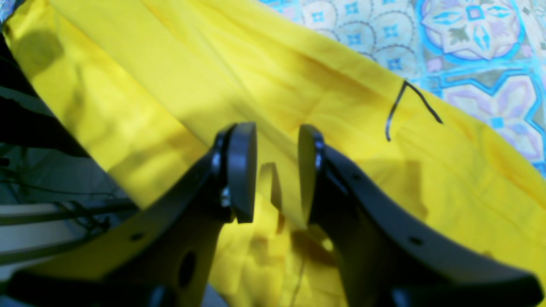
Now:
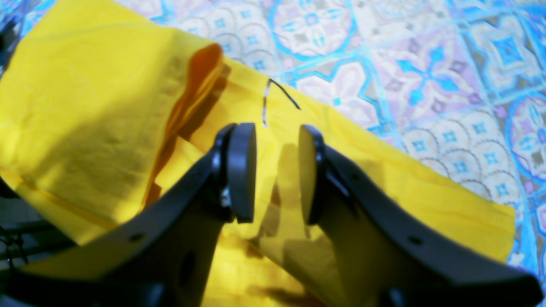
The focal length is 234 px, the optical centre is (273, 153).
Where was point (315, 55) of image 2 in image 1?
[475, 58]
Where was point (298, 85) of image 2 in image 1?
[445, 94]
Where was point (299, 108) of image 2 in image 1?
[441, 122]
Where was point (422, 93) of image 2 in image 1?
out of view
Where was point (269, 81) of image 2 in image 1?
[405, 85]
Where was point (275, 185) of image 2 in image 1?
hidden
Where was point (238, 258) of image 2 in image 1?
[338, 289]
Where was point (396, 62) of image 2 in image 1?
out of view
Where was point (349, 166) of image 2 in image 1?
on the gripper
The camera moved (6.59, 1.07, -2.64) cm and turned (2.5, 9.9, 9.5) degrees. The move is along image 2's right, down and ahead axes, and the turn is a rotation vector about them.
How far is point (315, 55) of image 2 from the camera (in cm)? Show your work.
In image 1: (475, 58)
Lens distortion: small
Without the rotation = (475, 58) rotated by (-2.5, -9.9, -9.5) degrees = (396, 55)
Disparity in x = 396 − 315 = 81 px
Pixels from centre = 396 − 273 = 123 px
Depth = (focal length × move right − pixels from centre × move ahead) / disparity = (234 × 6.59 − 123 × (-2.64)) / 81 = (1542.06 − (-324.72)) / 81 = 1866.78 / 81 = 23.0 cm
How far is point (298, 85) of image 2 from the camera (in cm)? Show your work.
In image 1: (445, 94)
Lens distortion: small
Without the rotation = (445, 94) rotated by (-2.5, -9.9, -9.5) degrees = (378, 88)
Disparity in x = 378 − 298 = 80 px
Pixels from centre = 378 − 273 = 105 px
Depth = (focal length × move right − pixels from centre × move ahead) / disparity = (234 × 6.59 − 105 × (-2.64)) / 80 = (1542.06 − (-277.2)) / 80 = 1819.26 / 80 = 22.7 cm
